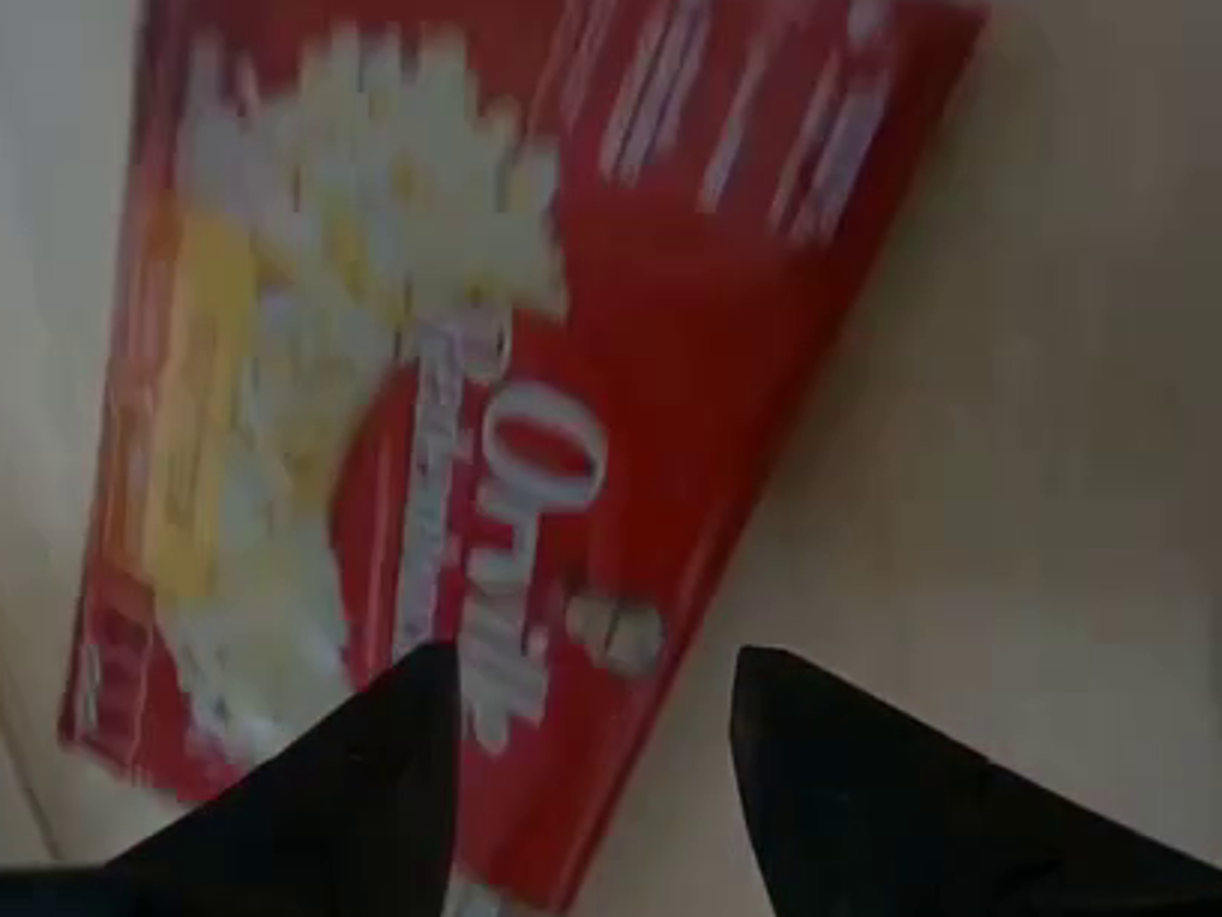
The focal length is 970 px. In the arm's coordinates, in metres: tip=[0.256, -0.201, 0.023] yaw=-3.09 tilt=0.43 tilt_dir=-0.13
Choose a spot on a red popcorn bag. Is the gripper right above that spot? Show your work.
Red popcorn bag: pixel (516, 193)
Going straight down, the gripper lands at: (617, 680)
Gap right in the image ≈ -0.010 m
Gap up in the image ≈ 0.054 m
Image right, in the arm's axes = (cos(yaw), sin(yaw)) = (cos(-3.09), sin(-3.09)) = (-0.999, -0.052)
Image up, in the arm's axes = (-sin(yaw), cos(yaw)) = (0.052, -0.999)
Move = gap right · image right + gap up · image up = -0.010 · (-0.999, -0.052) + 0.054 · (0.052, -0.999) = (0.013, -0.053) m
New position = tip + move = (0.256, -0.201) + (0.013, -0.053) = (0.269, -0.254) m
Distance to move = √(0.013² + (-0.053)²) = 0.055 m
Lined up (within 0.02 m)? 0.055 ≥ 0.02, so no
